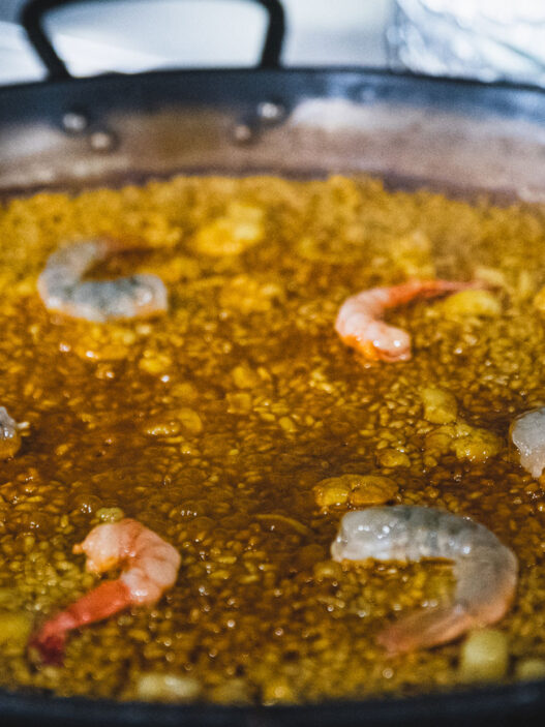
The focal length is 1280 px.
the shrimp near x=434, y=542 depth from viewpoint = 16 inches
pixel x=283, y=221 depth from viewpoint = 23 inches
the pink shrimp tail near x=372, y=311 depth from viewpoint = 20 inches
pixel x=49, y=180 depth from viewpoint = 24 inches
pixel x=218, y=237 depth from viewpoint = 23 inches
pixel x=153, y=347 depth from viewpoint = 20 inches
